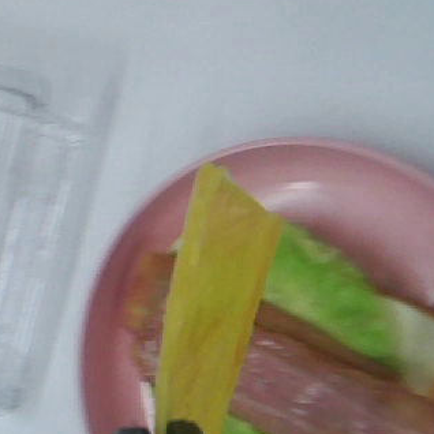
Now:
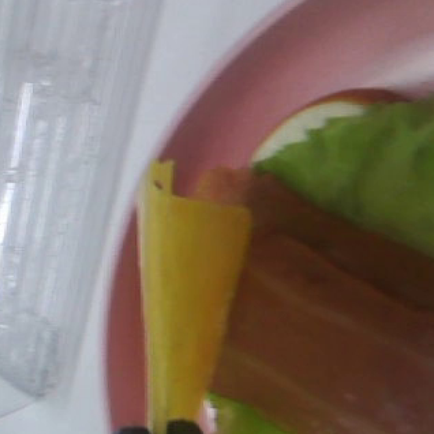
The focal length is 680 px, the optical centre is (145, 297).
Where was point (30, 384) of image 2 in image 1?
[5, 399]
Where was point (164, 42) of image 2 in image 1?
[112, 171]
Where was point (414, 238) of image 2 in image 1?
[264, 295]
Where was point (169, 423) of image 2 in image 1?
on the gripper
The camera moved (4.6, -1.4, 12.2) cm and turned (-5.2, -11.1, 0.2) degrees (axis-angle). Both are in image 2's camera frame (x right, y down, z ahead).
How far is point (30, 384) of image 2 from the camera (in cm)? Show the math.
Match in image 1: (5, 399)
Lens distortion: small
Without the rotation = (5, 399) rotated by (5.2, 11.1, -0.2) degrees = (140, 335)
Disparity in x = 140 - 30 = 110 px
Pixels from centre = 140 - 145 = -5 px
Depth = (focal length * move right - pixels from centre * move ahead) / disparity = (680 * 4.6 - (-5) * 12.2) / 110 = (3128 - (-61)) / 110 = 3189 / 110 = 29.0 cm
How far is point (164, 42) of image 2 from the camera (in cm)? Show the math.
Match in image 1: (112, 171)
Lens distortion: small
Without the rotation = (112, 171) rotated by (5.2, 11.1, -0.2) degrees = (245, 104)
Disparity in x = 245 - 164 = 81 px
Pixels from centre = 245 - 145 = 100 px
Depth = (focal length * move right - pixels from centre * move ahead) / disparity = (680 * 4.6 - 100 * 12.2) / 81 = (3128 - 1220) / 81 = 1908 / 81 = 23.6 cm
